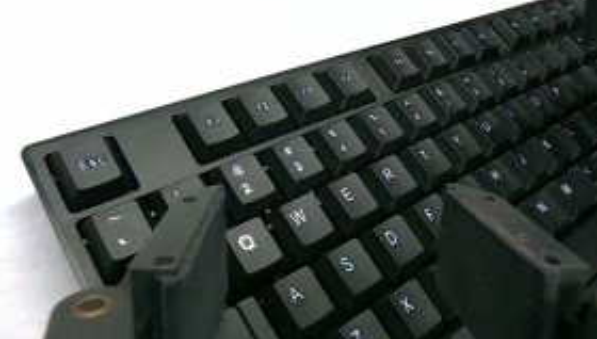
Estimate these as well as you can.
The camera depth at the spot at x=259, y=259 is 12.6cm.
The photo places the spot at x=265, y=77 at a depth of 16.5cm.
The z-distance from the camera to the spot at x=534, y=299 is 7.0cm.
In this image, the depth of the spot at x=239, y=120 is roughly 15.4cm.
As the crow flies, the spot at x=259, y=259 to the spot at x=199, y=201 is 3.9cm.
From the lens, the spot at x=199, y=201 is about 9.2cm away.
